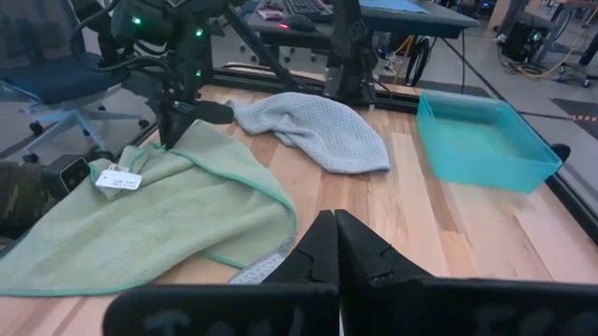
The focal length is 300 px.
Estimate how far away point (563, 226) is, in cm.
45.3
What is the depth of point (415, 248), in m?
0.40
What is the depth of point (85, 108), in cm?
188.8
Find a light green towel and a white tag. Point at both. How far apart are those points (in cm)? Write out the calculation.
Light green towel: at (208, 205), depth ≈ 42.3 cm
White tag: at (113, 178), depth ≈ 40.5 cm
Difference in the image plane ≈ 12.9 cm
Depth difference = 42.3 - 40.5 = 1.8 cm
Distance = √(difference in the image plane² + depth difference²) = √(12.9² + 1.8²) = 13.0 cm
